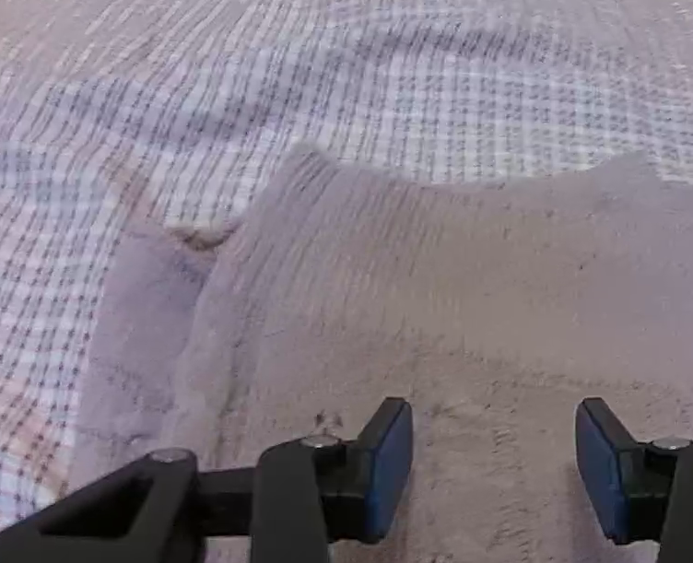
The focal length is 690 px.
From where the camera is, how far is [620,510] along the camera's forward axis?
0.098 m

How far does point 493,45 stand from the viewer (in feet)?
1.326

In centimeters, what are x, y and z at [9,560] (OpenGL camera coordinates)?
(-4.1, -3.2, -7.1)

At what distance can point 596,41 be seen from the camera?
430 millimetres

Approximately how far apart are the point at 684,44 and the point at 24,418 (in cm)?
47.3

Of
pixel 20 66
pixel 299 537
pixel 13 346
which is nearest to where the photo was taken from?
pixel 299 537

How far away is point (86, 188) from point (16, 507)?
0.146m

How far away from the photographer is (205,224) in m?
0.272

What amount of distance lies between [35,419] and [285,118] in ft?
0.627

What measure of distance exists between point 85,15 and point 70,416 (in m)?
0.310

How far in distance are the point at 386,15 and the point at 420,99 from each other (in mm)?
100

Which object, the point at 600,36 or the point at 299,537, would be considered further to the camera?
the point at 600,36

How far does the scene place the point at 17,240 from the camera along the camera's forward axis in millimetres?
261

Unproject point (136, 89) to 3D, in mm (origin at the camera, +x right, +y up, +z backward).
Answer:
(-111, 96, -338)

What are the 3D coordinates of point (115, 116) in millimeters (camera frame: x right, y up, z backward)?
(-116, 78, -323)

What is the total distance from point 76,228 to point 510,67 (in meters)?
0.259

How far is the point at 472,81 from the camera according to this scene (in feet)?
1.226

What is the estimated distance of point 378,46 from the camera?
391 millimetres

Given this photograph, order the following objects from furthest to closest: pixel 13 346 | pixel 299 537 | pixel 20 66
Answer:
pixel 20 66
pixel 13 346
pixel 299 537

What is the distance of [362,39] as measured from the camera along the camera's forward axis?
0.394 meters

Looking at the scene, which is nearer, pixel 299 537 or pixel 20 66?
pixel 299 537

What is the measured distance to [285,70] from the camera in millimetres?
363
